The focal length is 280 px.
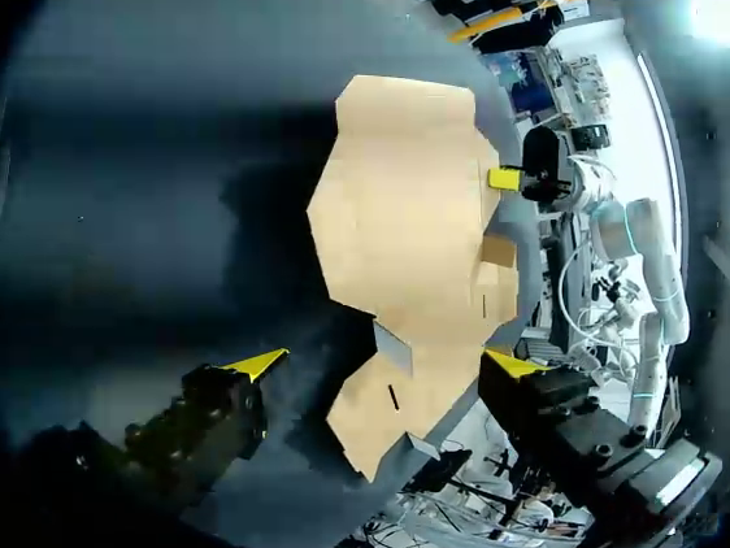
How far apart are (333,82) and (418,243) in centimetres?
18.7

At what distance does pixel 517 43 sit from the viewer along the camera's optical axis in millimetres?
1918

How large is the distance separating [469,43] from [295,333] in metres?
3.768

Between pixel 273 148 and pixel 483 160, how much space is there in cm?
22.7

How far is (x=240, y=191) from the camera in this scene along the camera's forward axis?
17.9 cm

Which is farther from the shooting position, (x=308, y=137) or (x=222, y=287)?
(x=308, y=137)

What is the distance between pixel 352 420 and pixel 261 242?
0.175 m

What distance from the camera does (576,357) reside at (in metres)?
1.517

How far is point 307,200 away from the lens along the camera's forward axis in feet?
0.705

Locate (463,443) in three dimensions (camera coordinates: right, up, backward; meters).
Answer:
(0.799, -1.471, -1.916)

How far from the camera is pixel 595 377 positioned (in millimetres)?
1258

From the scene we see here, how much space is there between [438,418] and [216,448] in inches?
13.36

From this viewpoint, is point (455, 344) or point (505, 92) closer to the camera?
point (455, 344)

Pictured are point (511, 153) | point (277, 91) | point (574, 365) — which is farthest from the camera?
point (574, 365)

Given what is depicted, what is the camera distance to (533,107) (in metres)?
2.986

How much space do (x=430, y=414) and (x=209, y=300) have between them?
0.289 m

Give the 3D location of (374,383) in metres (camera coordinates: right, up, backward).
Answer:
(0.008, -0.107, -0.253)

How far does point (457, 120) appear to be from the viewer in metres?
0.234

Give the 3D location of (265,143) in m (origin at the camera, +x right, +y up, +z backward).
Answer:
(-0.080, 0.101, -0.189)

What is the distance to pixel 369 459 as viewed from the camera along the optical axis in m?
0.241

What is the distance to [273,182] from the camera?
196 mm

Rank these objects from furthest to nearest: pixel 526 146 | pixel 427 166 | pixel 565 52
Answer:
pixel 565 52 → pixel 526 146 → pixel 427 166

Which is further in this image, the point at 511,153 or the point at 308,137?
the point at 511,153
